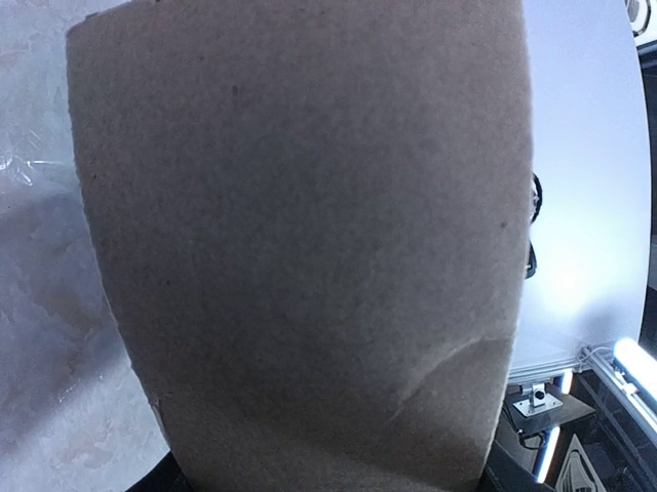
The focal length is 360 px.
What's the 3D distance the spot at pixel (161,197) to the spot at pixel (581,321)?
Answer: 988 mm
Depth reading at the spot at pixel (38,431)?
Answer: 144 mm
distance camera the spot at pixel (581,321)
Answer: 754 mm
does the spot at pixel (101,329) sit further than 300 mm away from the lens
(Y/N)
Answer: N
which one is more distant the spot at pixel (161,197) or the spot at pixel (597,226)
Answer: the spot at pixel (597,226)
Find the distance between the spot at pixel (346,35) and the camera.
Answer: 44 mm
